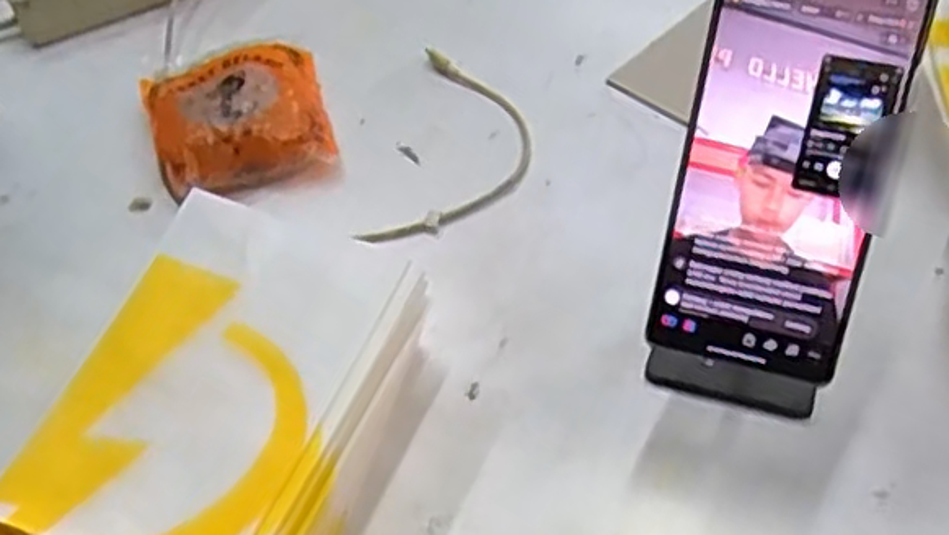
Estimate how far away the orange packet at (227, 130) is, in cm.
58.9
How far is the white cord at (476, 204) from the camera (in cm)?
56.7
